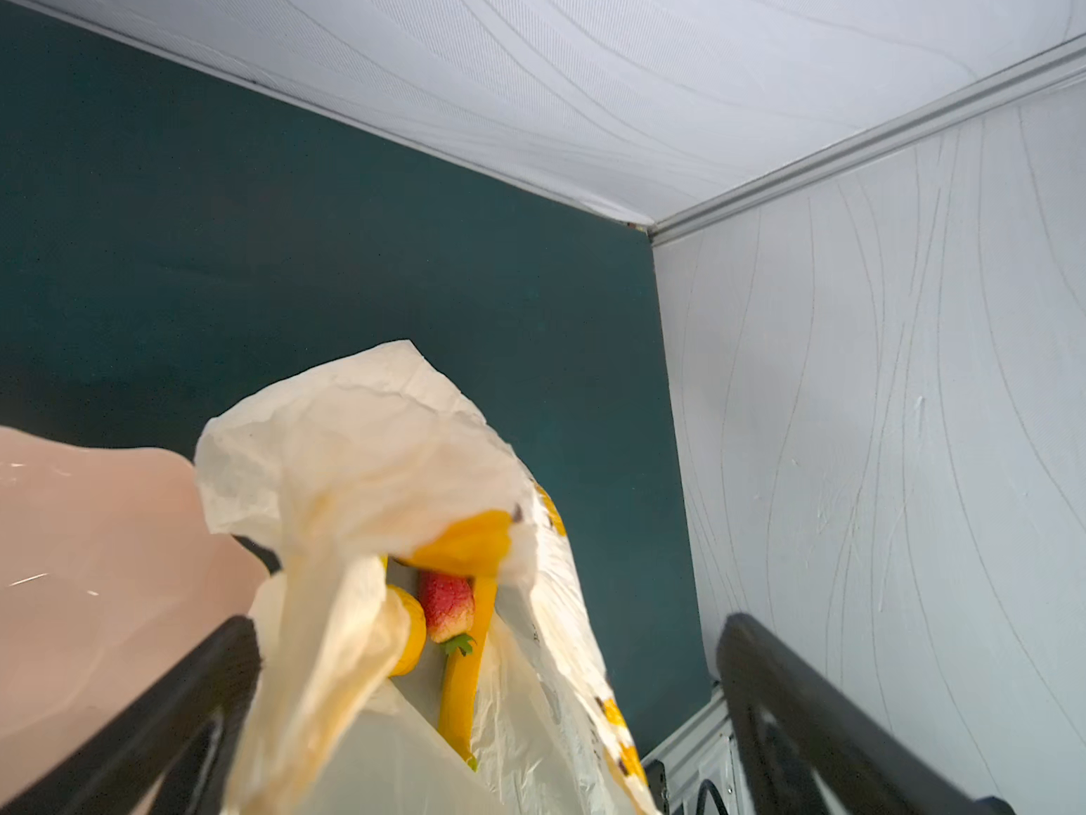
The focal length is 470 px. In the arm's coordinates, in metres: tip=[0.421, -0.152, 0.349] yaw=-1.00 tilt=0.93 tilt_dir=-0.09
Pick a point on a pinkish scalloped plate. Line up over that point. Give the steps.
Pinkish scalloped plate: pixel (3, 554)
Going straight down, the gripper lands at: (217, 545)
Error right in the image ~ -0.105 m
Error up in the image ~ -0.002 m
Image right, in the arm's axes = (cos(yaw), sin(yaw)) = (cos(-1.00), sin(-1.00)) = (0.540, -0.841)
Image up, in the arm's axes = (-sin(yaw), cos(yaw)) = (0.841, 0.540)
Move = error right * image right + error up * image up = -0.105 * (0.540, -0.841) + (-0.002) * (0.841, 0.540) = (-0.058, 0.087) m
Target = tip + move = (0.421, -0.152) + (-0.058, 0.087) = (0.363, -0.065) m
Length of the move = sqrt((-0.058)**2 + 0.087**2) = 0.105 m
Lined up before moving (within 0.02 m)? 0.105 >= 0.02, so no
